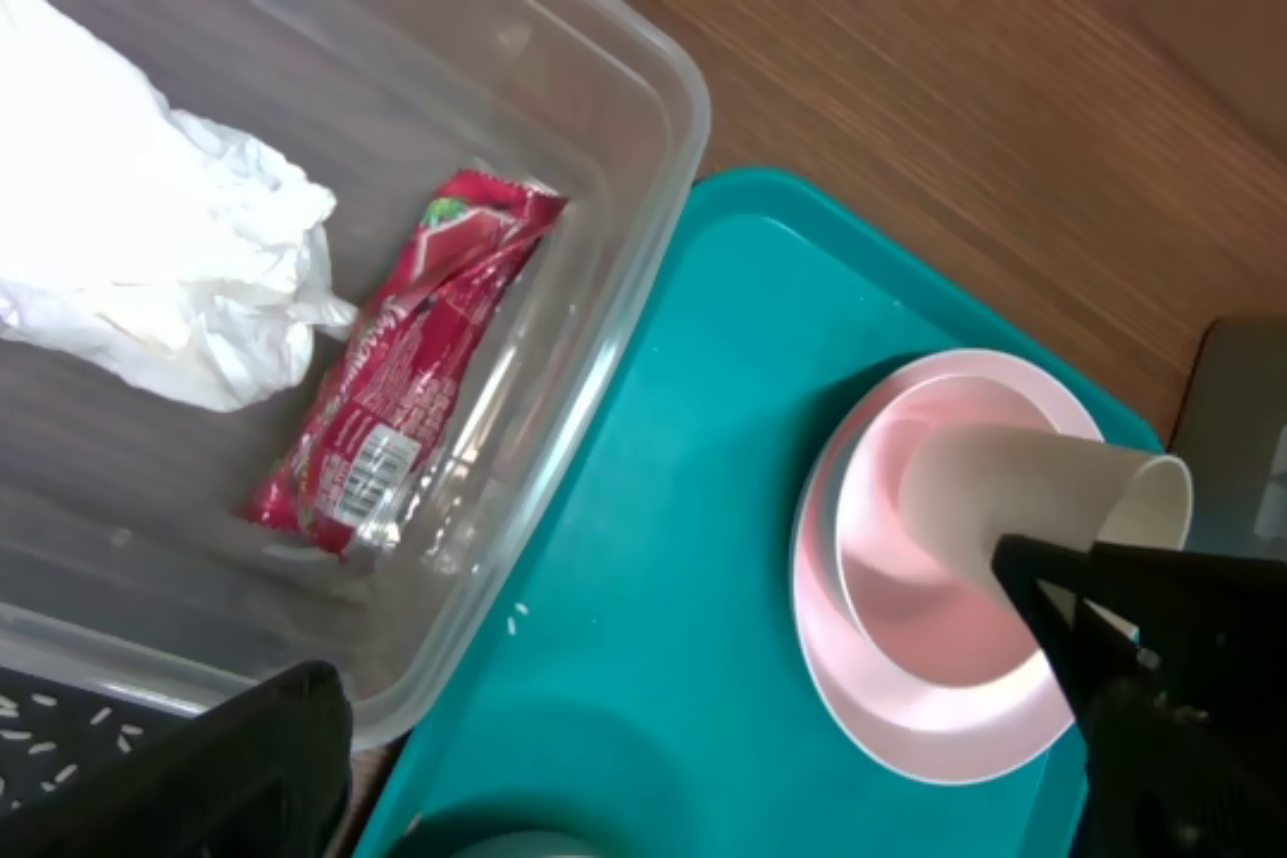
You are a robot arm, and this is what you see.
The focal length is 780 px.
Input: How broad is the red wrapper at x=372, y=425?
Output: about 1.4 inches
Input: The red wrapper at x=372, y=425 — how long is it?
Output: about 5.1 inches
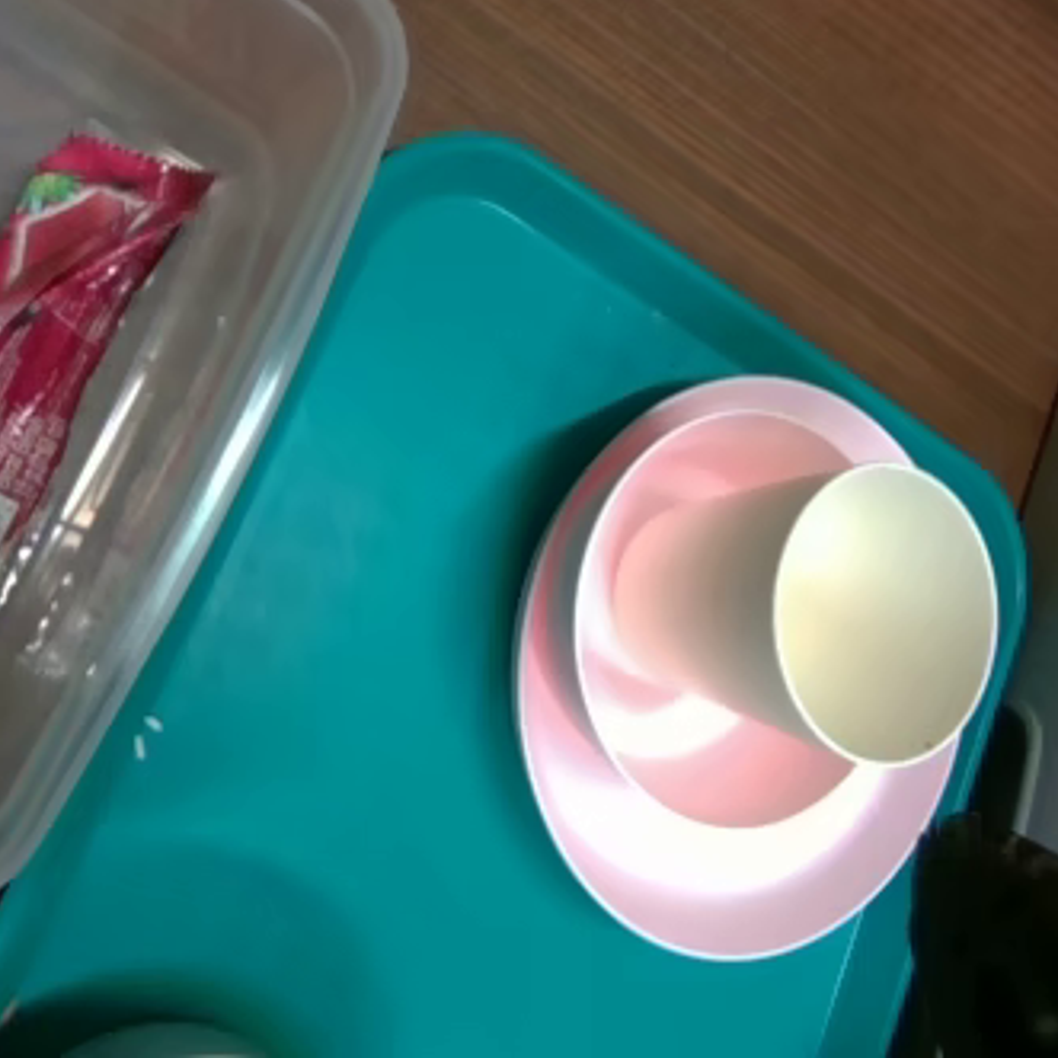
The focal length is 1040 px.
Input: How broad is the white cup at x=807, y=583?
Output: about 3.7 inches
